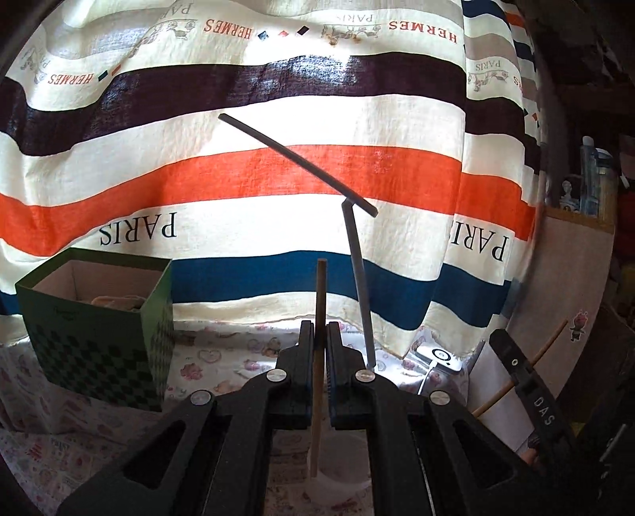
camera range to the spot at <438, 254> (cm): 25
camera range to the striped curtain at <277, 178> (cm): 28
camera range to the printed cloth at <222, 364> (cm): 30
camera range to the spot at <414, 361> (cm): 39
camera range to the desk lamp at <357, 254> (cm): 27
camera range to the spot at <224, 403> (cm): 7
